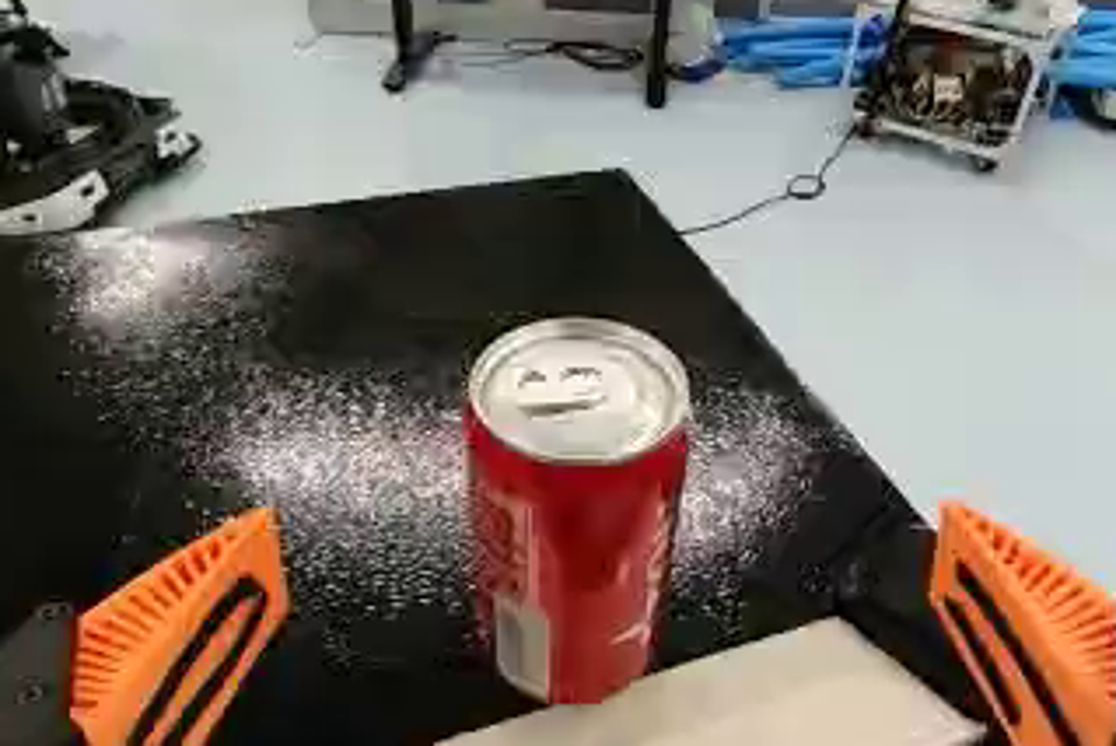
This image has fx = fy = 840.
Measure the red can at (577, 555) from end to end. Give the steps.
True size ≈ 11.1 cm
Edges: (577, 320), (577, 702)
Size in the image = 702 - 320 = 382 px
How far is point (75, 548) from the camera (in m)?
0.28
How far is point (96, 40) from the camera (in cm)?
304.3
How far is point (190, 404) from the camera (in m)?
0.34
